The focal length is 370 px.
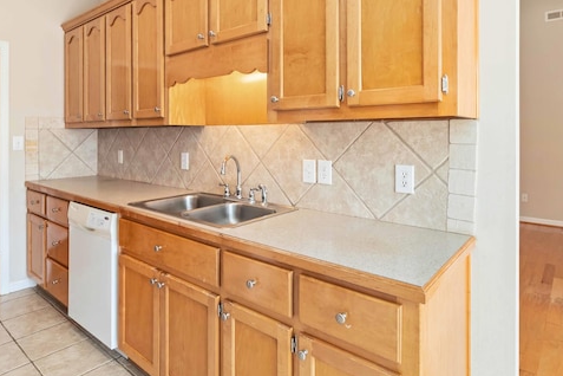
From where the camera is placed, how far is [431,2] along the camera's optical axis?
1.23 meters

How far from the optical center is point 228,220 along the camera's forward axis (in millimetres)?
2153

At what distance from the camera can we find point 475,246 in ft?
4.95

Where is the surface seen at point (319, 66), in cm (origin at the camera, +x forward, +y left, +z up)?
(149, -15, 50)

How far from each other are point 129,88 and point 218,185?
0.94 m

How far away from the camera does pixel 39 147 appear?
9.89 feet

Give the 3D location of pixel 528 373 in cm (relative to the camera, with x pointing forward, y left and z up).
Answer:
(219, -134, -100)

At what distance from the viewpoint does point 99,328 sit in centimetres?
210

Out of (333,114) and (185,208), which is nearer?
(333,114)

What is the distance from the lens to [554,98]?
5.21 m

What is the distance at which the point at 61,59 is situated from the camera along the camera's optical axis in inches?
122

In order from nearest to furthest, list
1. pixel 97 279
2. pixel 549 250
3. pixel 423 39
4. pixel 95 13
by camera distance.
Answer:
1. pixel 423 39
2. pixel 97 279
3. pixel 95 13
4. pixel 549 250

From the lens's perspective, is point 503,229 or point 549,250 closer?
point 503,229

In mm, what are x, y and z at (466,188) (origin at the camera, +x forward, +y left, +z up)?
(1503, -719, 2)

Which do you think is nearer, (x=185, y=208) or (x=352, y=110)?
(x=352, y=110)

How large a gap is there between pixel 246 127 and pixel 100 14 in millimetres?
1565

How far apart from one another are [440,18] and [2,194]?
329 cm

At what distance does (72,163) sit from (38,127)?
43 centimetres

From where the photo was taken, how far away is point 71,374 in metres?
1.98

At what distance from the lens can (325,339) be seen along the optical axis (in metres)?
1.21

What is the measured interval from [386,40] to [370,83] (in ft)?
0.51

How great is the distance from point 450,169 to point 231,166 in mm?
1265

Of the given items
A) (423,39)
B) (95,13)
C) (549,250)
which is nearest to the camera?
(423,39)
